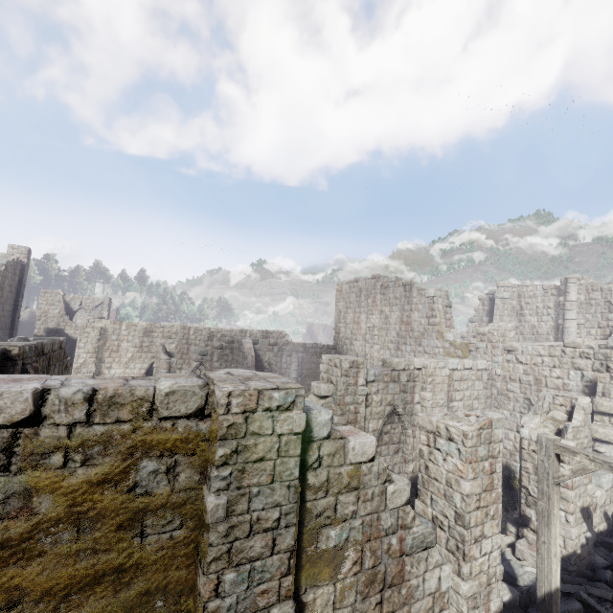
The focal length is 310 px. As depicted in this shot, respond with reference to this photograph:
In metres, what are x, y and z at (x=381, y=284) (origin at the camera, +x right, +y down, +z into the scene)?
(5.98, -1.71, 24.36)

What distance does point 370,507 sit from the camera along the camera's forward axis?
5.60 m

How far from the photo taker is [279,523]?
439cm

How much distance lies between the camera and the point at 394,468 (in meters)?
12.8

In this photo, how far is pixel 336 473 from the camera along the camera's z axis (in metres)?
5.28

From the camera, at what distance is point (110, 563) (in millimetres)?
3666

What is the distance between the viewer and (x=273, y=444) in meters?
4.39

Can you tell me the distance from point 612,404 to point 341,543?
1235 cm

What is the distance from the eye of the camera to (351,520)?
5395 millimetres

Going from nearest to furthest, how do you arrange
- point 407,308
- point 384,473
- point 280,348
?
1. point 384,473
2. point 407,308
3. point 280,348

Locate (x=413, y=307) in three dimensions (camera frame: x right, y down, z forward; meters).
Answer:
(7.52, 0.10, 21.59)

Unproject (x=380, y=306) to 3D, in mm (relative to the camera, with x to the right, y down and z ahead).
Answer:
(5877, -38, 24266)

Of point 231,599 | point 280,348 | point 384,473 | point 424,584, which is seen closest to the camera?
point 231,599

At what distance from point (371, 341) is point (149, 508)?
21.8 meters

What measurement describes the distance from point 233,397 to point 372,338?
21271 millimetres

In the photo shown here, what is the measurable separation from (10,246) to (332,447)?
32.5 metres

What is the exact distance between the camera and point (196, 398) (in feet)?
13.8

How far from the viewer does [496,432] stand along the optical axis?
703cm

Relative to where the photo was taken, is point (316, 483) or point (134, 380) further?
point (316, 483)

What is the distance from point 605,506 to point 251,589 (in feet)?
41.8

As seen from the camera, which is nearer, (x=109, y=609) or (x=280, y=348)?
(x=109, y=609)

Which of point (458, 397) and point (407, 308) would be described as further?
point (407, 308)

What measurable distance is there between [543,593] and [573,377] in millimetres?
10135
